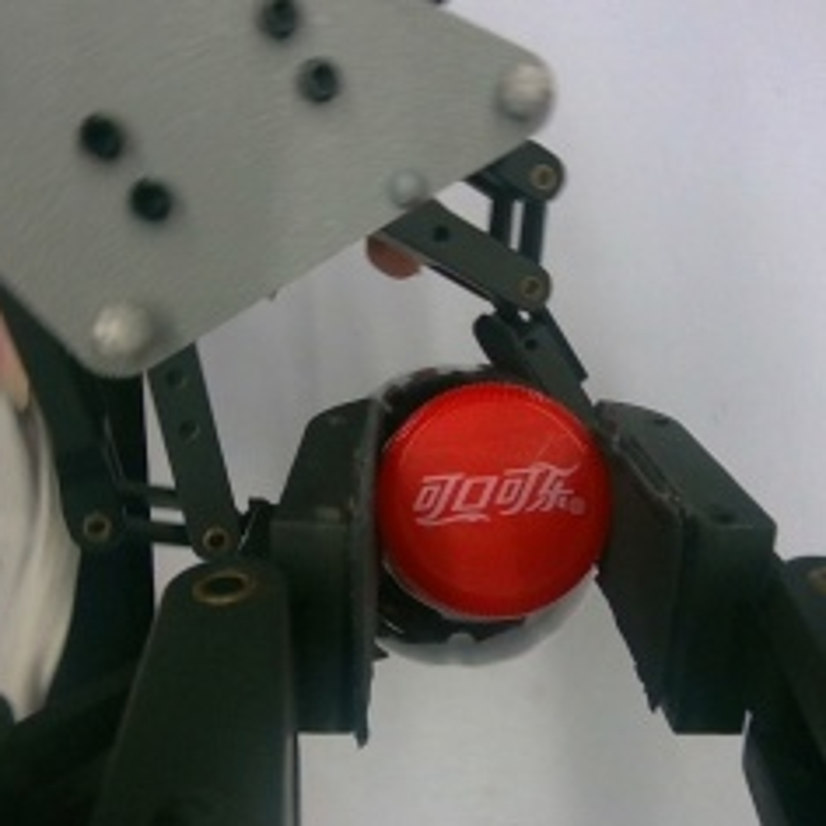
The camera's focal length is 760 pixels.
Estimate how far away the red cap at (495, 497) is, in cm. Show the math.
Real size ≈ 3.5 cm
Opposite edges: (495, 383), (495, 621)
Size in the image = 621 − 383 = 238 px
Distance from the camera = focal length × real size / size in the image = 760 × 3.5 / 238 = 11.2 cm
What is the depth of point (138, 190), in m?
0.081
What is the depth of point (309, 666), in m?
0.076
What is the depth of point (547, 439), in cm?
10.4
